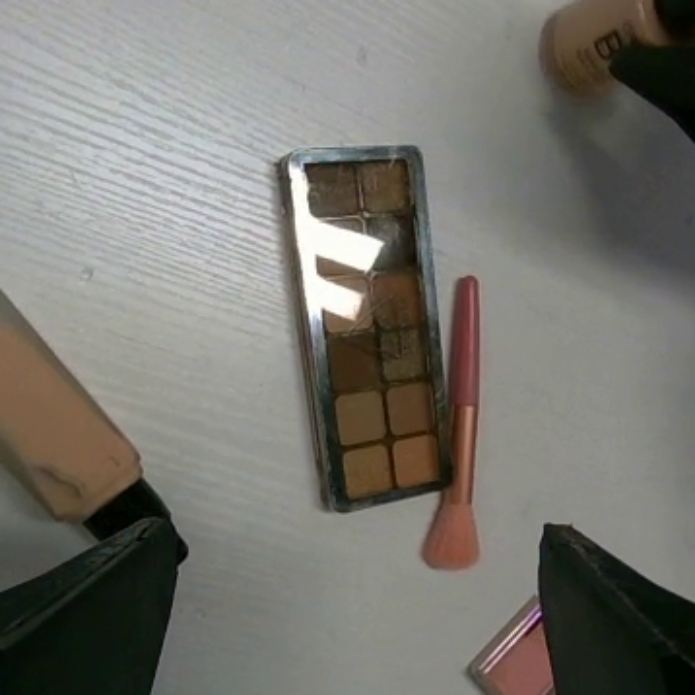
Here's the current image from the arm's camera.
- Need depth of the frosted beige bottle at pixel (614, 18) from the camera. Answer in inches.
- approx. 10.4 inches
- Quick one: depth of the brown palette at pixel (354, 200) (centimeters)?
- approx. 27.5 centimeters
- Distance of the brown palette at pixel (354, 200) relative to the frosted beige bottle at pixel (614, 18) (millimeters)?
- approx. 110 millimeters
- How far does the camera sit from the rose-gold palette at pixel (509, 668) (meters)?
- approx. 0.332 meters
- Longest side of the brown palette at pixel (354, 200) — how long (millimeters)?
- approx. 128 millimeters
